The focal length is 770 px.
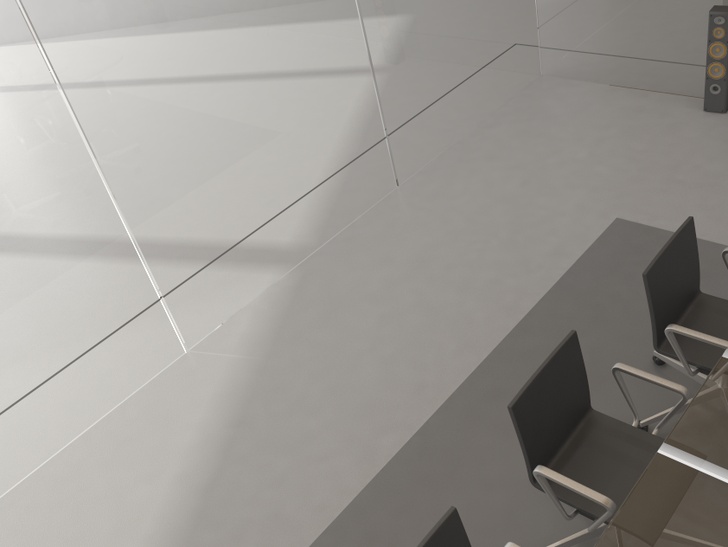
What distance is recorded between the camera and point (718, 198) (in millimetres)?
4452

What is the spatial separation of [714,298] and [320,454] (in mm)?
1879

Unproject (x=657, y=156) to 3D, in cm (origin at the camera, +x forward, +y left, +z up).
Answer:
(495, -192, 77)

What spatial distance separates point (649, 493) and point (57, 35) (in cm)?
297

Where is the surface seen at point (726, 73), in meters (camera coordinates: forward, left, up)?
(5.02, -2.41, 1.33)

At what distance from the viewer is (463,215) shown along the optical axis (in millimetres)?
4879

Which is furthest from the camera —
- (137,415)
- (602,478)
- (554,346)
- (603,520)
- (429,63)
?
(429,63)

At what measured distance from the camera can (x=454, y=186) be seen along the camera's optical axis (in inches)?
204

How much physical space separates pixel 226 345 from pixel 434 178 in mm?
1919

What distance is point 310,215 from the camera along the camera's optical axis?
4.79m

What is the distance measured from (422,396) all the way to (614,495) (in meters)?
1.29

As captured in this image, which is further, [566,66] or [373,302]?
[566,66]

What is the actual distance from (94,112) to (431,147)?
2.56 metres

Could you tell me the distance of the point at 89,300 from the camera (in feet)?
12.6

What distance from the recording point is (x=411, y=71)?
510cm

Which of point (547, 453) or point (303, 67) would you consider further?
point (303, 67)

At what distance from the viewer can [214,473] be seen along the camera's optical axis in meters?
3.61

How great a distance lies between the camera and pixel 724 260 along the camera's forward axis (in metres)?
3.13

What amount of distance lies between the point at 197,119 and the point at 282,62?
627 mm

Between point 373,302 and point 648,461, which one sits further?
point 373,302

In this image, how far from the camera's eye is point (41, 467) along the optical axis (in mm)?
3900

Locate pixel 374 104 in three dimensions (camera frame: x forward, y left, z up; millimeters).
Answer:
(4932, -71, 1086)

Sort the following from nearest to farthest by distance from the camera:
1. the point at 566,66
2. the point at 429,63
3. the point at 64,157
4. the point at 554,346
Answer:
1. the point at 64,157
2. the point at 554,346
3. the point at 429,63
4. the point at 566,66
